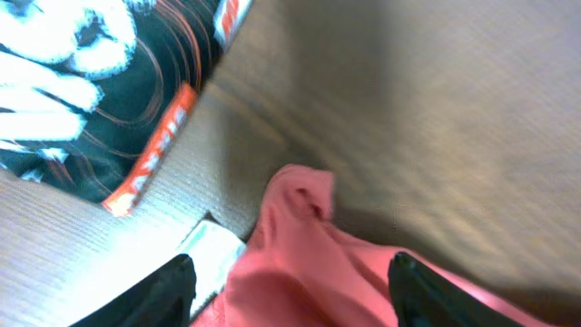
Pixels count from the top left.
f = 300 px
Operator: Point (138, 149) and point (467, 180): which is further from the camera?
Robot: point (467, 180)
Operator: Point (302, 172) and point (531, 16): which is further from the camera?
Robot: point (531, 16)
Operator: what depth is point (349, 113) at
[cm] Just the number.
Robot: 19
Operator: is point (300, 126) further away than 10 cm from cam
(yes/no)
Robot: Yes
